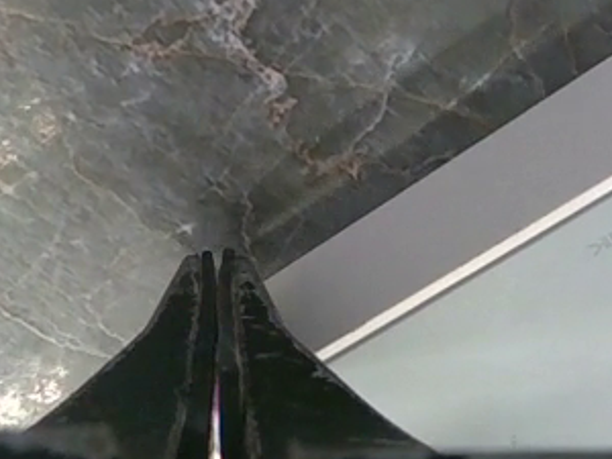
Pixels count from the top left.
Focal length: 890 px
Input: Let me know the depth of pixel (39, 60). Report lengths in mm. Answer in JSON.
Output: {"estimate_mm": 126}
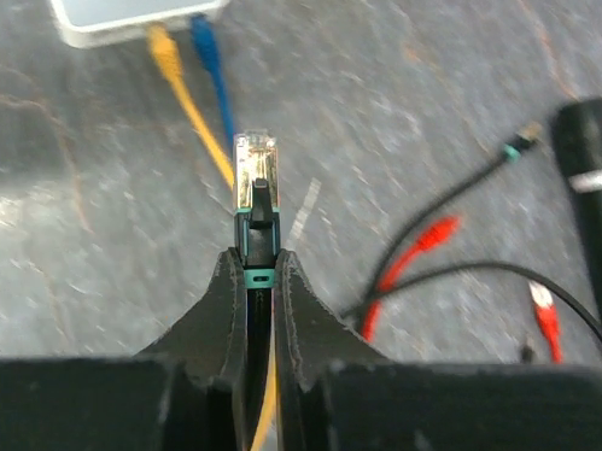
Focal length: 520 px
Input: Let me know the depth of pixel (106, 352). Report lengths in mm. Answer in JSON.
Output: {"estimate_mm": 286}
